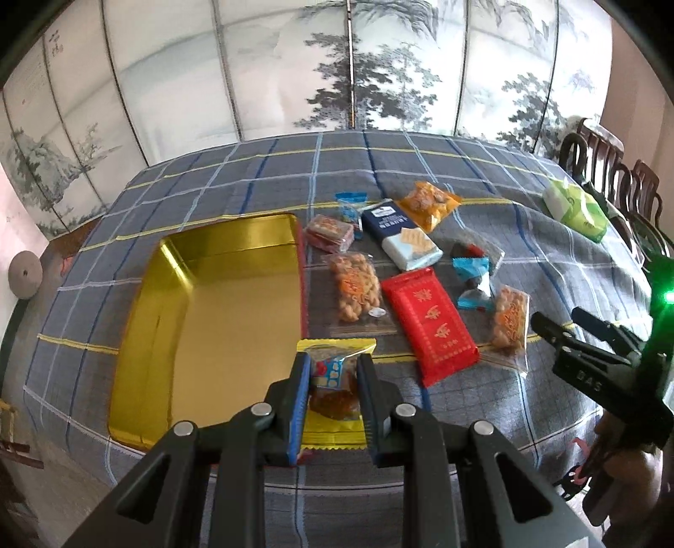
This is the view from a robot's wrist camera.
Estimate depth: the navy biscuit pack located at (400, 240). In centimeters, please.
It's roughly 27.9 centimeters from the lens.
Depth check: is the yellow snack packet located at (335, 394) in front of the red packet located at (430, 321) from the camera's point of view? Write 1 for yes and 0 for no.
1
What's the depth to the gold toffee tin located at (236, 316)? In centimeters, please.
Somewhere near 24.9 centimeters.
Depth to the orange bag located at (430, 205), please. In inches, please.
It's roughly 12.0 inches from the lens.
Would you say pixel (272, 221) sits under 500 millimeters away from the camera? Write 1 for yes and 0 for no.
1
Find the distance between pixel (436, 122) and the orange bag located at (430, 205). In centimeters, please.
That's roughly 94.6 centimeters.
